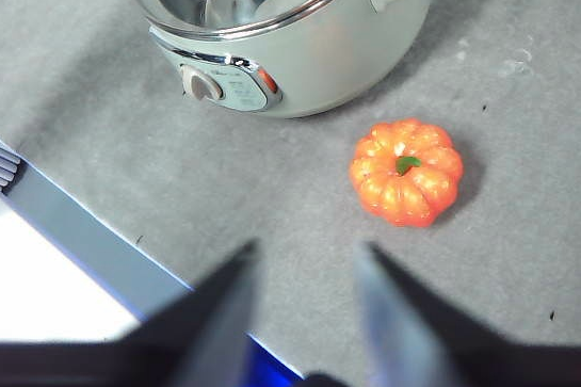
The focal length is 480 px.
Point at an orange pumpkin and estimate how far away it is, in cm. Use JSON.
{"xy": [406, 166], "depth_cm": 34.6}
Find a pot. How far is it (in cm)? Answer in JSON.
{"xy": [278, 22], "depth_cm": 32.3}
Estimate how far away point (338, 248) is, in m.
0.387
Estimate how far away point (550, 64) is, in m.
0.392
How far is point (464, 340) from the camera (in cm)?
8.1
